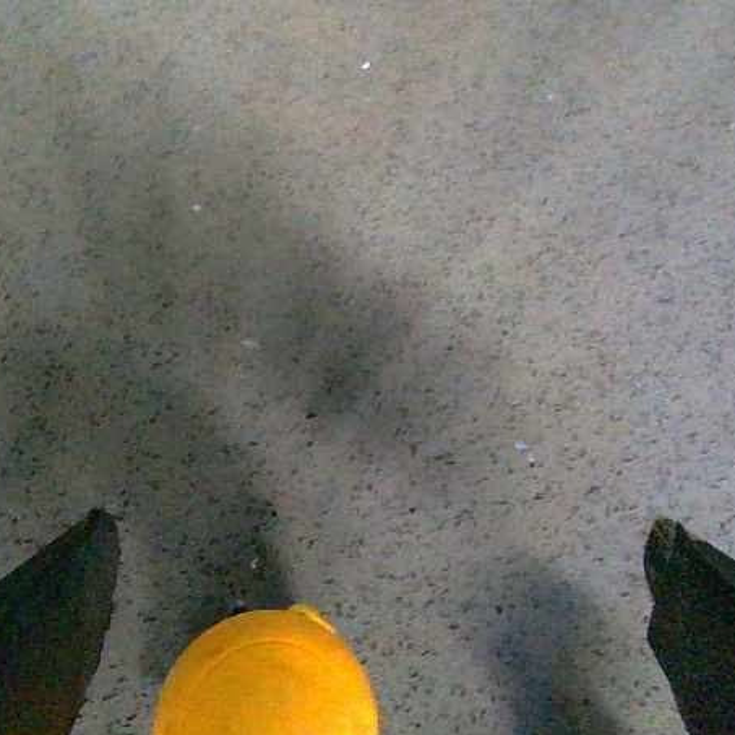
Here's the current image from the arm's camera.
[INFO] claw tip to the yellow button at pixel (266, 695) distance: 3cm
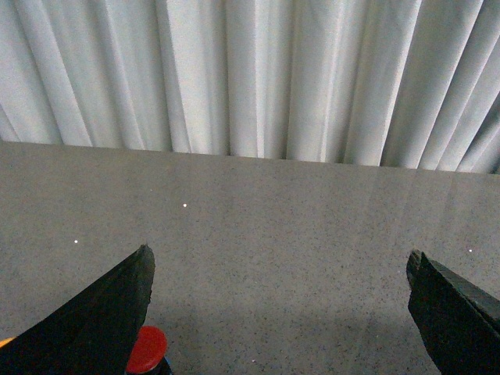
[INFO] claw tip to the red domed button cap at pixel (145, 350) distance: 18cm
